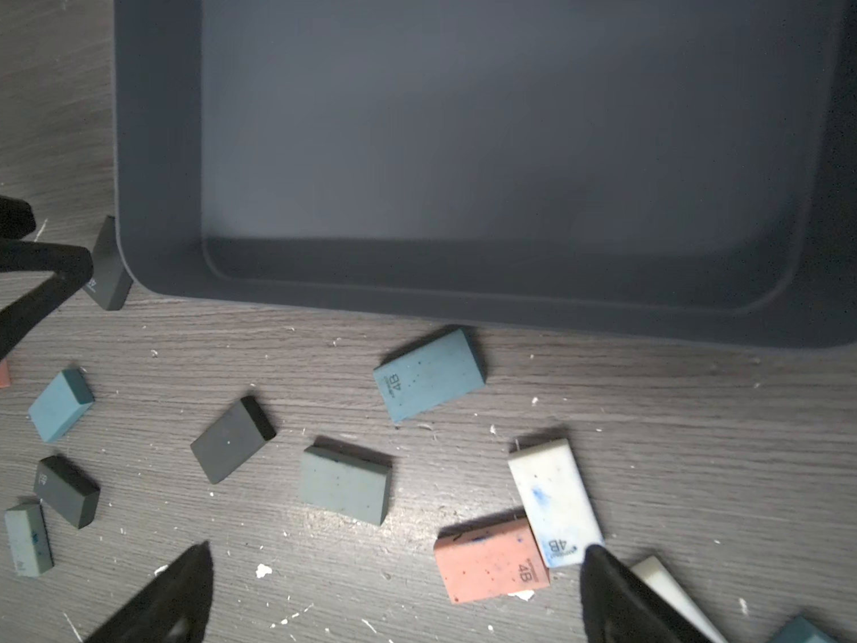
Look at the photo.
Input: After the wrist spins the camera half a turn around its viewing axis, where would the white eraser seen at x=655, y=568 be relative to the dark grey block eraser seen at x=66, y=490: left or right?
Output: left
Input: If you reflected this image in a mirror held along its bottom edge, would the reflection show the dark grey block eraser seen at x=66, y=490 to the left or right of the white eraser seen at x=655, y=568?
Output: left
